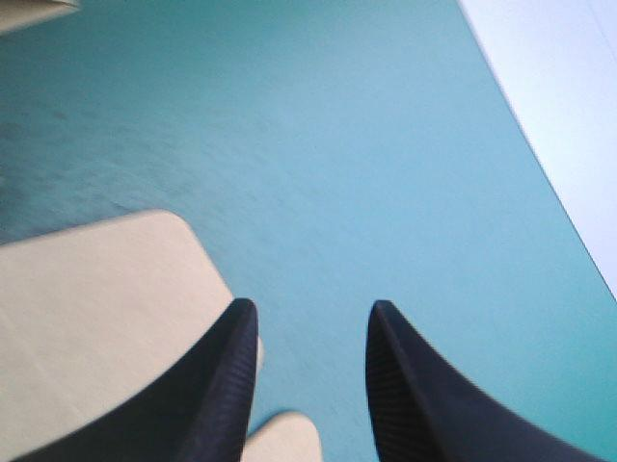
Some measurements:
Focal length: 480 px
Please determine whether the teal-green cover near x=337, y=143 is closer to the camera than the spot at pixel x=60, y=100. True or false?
False.
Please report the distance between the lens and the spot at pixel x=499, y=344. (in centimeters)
40.1
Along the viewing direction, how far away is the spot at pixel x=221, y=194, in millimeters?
297
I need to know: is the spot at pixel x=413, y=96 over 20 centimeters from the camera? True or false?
True.
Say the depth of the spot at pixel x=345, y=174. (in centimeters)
34.0
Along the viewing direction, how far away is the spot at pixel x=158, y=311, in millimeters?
271
